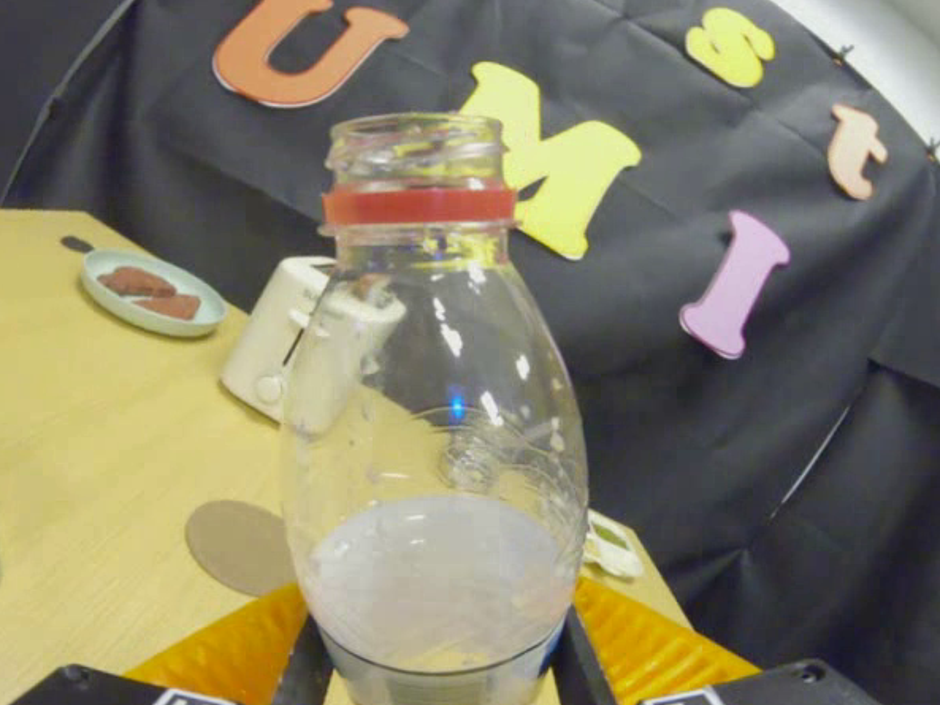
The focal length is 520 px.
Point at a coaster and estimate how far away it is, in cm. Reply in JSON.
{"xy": [236, 541], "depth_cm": 33.2}
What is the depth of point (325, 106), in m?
0.737
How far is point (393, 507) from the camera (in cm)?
8.6
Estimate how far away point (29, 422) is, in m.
0.302
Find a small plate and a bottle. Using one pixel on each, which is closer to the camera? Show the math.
Small plate: pixel (102, 260), depth ≈ 55.2 cm
Bottle: pixel (433, 438), depth ≈ 8.4 cm
Comparison: 8.4 < 55.2
Answer: bottle
